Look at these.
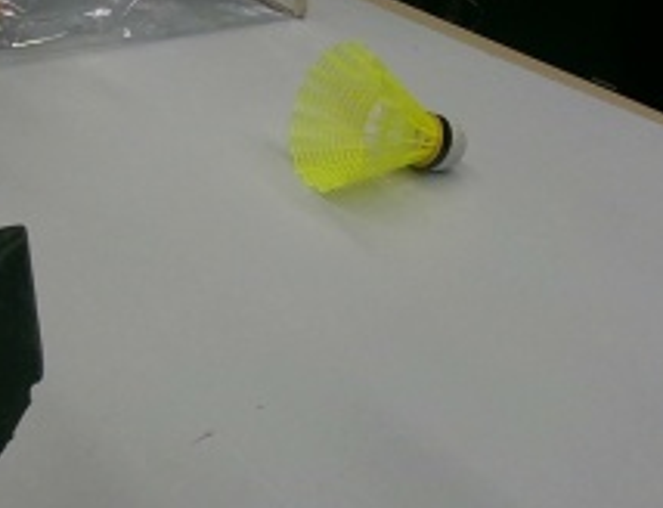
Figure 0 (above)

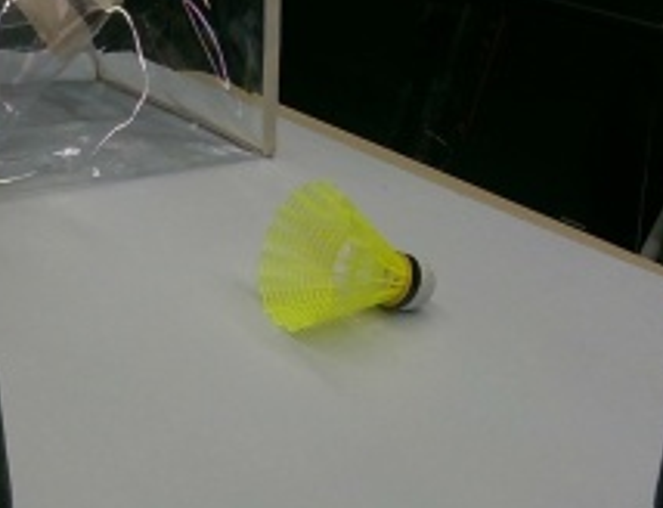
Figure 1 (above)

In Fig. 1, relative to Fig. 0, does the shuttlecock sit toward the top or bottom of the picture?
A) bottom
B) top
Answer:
A
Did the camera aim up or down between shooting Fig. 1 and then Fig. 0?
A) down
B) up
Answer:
A
